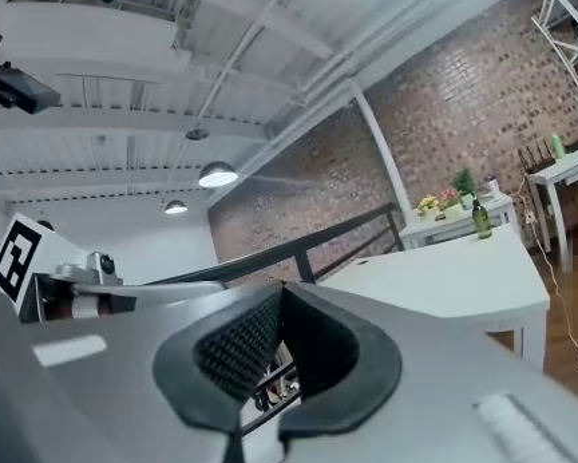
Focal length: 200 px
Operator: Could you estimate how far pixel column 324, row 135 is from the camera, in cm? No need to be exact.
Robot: 252
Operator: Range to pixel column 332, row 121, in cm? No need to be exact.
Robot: 237
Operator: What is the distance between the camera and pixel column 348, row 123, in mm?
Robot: 2224
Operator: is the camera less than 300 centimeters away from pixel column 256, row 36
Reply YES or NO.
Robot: YES
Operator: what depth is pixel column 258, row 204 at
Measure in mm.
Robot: 3926
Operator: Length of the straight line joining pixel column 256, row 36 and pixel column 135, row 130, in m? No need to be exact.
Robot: 1.75
